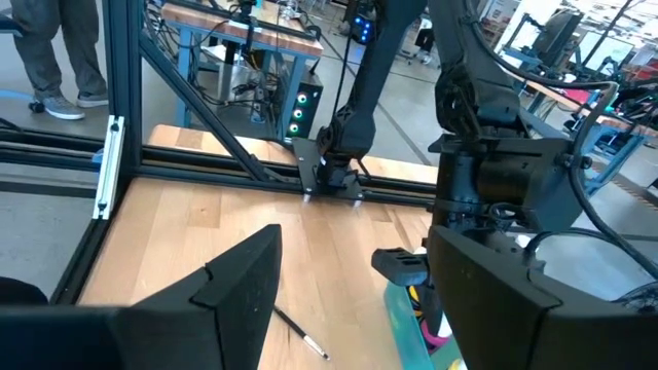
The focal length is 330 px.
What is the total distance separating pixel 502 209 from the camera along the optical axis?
302 mm

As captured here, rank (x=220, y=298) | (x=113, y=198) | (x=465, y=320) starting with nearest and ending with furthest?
(x=220, y=298) → (x=465, y=320) → (x=113, y=198)

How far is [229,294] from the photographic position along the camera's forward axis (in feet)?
0.207

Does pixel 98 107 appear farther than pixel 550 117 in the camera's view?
No

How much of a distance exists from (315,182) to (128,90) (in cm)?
34.5

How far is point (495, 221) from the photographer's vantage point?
329 mm

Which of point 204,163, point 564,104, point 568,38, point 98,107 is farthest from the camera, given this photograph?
point 568,38

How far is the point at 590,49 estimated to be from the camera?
135.80 inches

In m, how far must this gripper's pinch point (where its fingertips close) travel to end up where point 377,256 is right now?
0.248

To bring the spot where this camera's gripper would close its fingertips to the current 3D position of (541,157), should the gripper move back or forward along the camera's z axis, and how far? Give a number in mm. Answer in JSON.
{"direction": "forward", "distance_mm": 159}

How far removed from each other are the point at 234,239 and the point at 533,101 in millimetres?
3895

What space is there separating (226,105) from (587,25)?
3.891m

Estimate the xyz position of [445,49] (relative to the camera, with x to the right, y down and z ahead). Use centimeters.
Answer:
(13.1, -14.7, 36.8)

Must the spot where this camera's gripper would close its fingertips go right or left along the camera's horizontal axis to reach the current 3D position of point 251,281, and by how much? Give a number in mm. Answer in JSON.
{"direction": "left", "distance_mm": 28}

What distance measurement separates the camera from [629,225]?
3.133m

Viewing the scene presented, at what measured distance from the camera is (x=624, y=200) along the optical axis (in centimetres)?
364.8

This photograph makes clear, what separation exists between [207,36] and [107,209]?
1.420 metres

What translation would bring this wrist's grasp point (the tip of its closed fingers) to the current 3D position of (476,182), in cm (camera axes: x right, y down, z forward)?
(13.7, -1.8, 22.0)

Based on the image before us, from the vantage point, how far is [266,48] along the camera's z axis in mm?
1677

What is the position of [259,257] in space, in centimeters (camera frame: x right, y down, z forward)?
(-1.6, 1.8, 8.0)

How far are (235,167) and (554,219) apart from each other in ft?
1.690

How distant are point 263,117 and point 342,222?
73.61 inches

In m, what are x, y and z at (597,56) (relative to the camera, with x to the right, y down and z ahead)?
(2.806, -1.309, 3.431)

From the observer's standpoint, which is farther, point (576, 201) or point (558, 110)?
point (558, 110)

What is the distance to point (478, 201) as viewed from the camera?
331 mm

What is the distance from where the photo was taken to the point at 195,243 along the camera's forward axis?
1.585ft

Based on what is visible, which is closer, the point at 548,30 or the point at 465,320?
the point at 465,320
